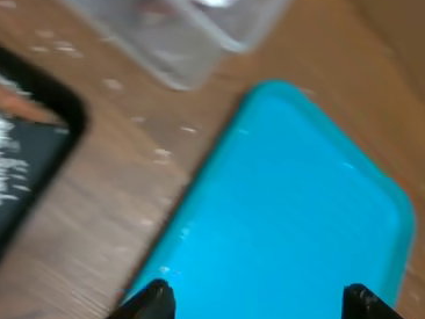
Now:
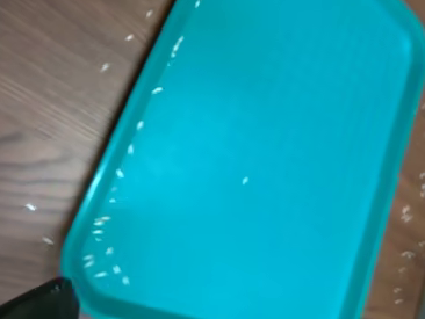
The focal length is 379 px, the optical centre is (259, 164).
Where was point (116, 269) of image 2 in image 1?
out of view
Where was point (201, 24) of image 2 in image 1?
[208, 208]
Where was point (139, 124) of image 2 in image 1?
hidden
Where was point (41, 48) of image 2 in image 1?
[71, 234]
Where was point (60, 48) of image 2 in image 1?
[87, 234]
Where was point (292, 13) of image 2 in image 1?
[288, 192]
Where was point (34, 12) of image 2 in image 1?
[72, 205]
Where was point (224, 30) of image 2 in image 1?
[228, 211]
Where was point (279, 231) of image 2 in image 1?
out of view
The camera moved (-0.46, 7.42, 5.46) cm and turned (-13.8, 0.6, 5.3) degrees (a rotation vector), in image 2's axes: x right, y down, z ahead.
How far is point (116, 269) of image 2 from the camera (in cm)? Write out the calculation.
Match in image 1: out of view, so can't triangulate
Estimated depth ≈ 27.2 cm
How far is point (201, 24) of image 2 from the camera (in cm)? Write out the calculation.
Match in image 1: (208, 208)
Lens distortion: small
Corrected for the turn = (208, 208) rotated by (13.8, -0.6, -5.3) degrees = (204, 121)
Shift in y = 121 - 24 = 97 px
Pixels from centre = 121 - 164 = -43 px
Depth = (focal length * move down - pixels from centre * move ahead) / shift = (379 * 7.42 - (-43) * 5.46) / 97 = (2812.18 - (-234.78)) / 97 = 3046.96 / 97 = 31.4 cm
